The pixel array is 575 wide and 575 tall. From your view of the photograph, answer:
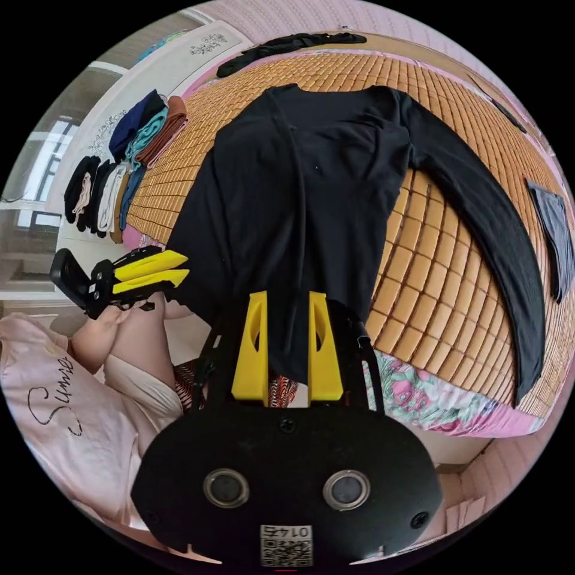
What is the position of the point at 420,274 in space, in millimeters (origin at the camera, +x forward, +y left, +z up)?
(161, -154, 22)

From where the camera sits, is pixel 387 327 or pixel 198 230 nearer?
pixel 387 327

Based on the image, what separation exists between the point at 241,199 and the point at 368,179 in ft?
0.62

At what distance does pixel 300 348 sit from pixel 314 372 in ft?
0.51

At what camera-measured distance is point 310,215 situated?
0.20 meters

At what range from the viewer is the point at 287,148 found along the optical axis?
0.20 metres

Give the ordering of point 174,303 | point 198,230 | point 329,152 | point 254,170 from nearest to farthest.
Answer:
point 329,152, point 254,170, point 198,230, point 174,303

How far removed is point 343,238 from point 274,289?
0.364ft

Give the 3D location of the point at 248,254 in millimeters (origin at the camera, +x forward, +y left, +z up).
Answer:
(237, 59, 56)

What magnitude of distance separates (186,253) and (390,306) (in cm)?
35.3

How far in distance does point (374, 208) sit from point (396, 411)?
27.6 cm

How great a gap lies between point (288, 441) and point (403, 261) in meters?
0.20

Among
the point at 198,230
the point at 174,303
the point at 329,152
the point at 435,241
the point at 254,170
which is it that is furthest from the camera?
the point at 174,303

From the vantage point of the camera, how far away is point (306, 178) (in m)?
0.20

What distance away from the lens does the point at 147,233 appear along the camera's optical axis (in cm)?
38.3

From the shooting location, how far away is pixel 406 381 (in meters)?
0.17

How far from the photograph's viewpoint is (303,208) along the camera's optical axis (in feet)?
0.66

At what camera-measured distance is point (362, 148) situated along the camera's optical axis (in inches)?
6.61

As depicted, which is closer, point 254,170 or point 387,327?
point 387,327

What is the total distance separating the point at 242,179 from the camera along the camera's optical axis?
0.24 m

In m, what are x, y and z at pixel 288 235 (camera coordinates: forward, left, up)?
(0.214, 0.001, 0.075)

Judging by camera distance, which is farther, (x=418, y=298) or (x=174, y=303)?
(x=174, y=303)

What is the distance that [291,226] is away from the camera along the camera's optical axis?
0.697 feet
